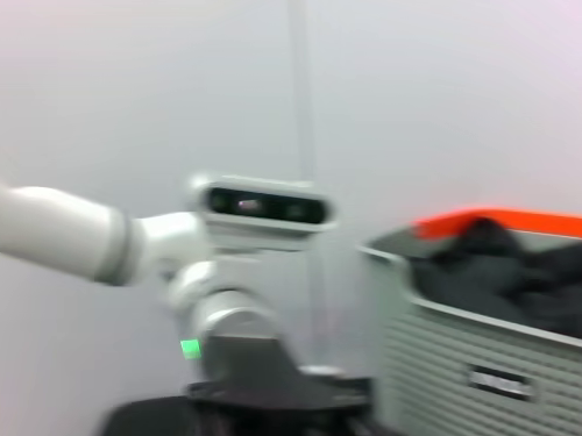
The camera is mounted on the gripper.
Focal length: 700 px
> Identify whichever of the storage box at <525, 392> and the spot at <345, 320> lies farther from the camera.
the spot at <345, 320>
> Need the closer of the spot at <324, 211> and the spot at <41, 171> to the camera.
the spot at <324, 211>
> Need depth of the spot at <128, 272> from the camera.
537 mm
